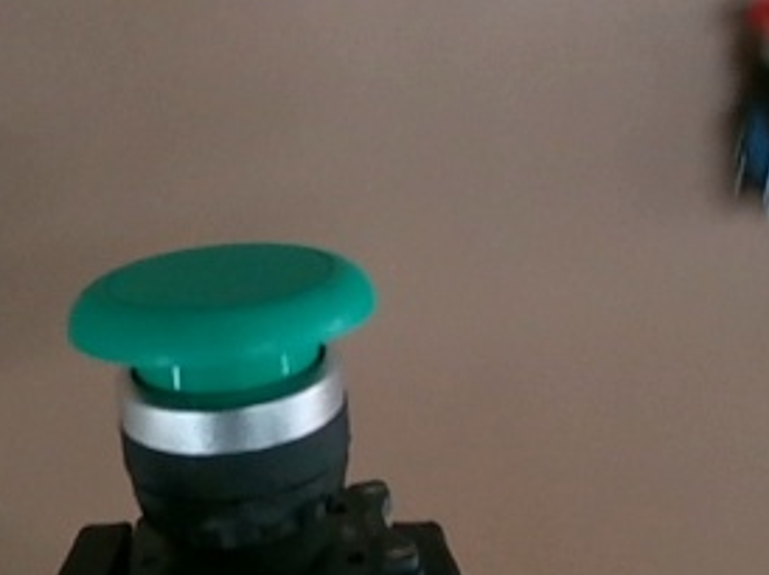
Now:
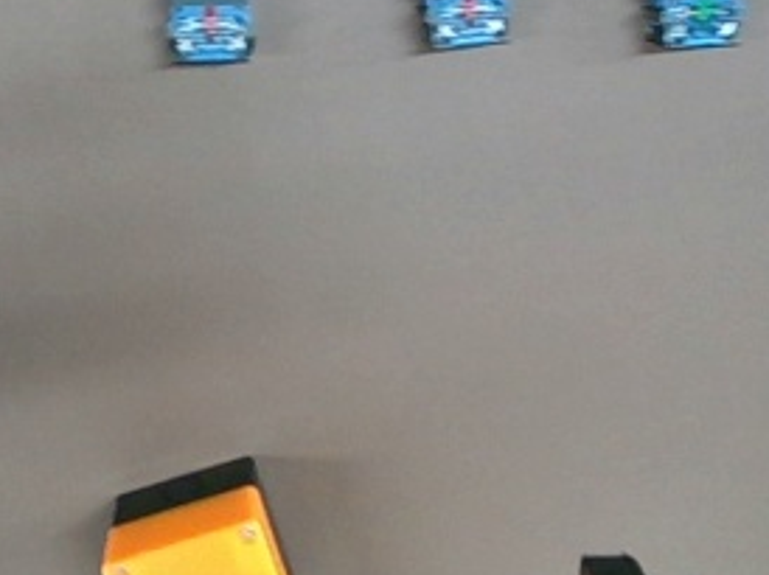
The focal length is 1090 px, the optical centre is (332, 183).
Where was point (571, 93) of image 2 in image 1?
out of view
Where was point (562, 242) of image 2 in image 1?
out of view
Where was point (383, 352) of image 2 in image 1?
[667, 539]
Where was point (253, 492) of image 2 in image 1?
out of view
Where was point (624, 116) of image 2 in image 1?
out of view
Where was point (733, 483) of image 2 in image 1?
out of view
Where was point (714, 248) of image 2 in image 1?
out of view
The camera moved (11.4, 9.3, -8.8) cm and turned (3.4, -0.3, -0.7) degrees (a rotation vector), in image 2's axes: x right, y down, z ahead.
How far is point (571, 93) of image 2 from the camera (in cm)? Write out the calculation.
In image 1: out of view, so can't triangulate
Depth by eye ≈ 50.3 cm
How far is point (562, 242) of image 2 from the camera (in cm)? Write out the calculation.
In image 1: out of view, so can't triangulate
Depth by eye ≈ 51.8 cm
